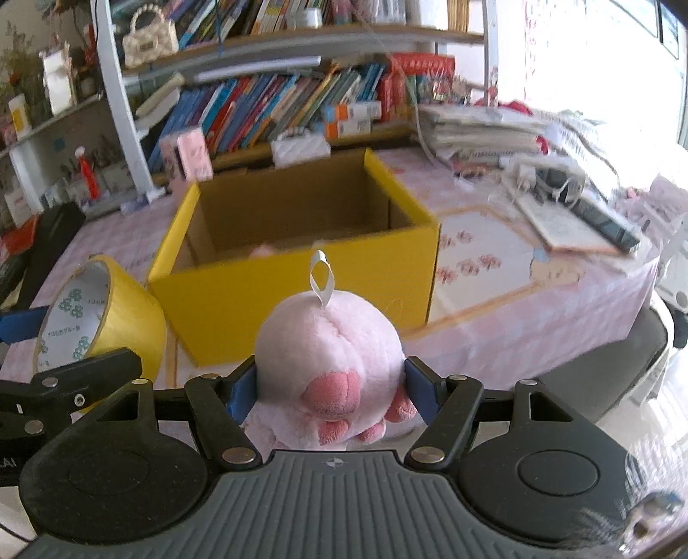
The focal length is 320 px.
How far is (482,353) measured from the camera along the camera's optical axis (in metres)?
0.313

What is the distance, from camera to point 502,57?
0.886 metres

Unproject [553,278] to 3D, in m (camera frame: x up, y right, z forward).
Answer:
(0.011, 0.293, 0.354)

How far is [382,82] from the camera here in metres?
0.720

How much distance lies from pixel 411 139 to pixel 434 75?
0.751 feet

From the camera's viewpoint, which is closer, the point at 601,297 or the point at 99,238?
the point at 601,297

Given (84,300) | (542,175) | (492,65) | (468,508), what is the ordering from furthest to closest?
(492,65)
(542,175)
(84,300)
(468,508)

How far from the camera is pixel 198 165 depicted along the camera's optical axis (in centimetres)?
49.9

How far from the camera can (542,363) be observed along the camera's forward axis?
38.9 centimetres

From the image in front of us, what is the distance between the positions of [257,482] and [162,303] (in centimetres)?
22.8

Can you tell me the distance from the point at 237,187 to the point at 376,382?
0.363 m

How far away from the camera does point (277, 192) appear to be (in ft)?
1.359

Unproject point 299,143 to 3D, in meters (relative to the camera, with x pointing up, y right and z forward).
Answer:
(0.318, -0.072, 0.665)

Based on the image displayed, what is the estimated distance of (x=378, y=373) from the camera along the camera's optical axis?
0.349 ft

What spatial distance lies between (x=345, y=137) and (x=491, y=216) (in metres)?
0.431

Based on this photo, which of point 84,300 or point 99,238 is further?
point 99,238

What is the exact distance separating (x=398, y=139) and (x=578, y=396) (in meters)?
0.962

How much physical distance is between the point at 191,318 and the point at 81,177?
0.856 meters

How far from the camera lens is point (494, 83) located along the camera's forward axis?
2.218 feet

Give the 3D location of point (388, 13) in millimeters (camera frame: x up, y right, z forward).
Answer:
(629, 129, 533)

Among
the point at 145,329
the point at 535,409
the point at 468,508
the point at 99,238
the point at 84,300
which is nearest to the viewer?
the point at 468,508

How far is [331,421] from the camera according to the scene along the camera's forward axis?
10.1cm
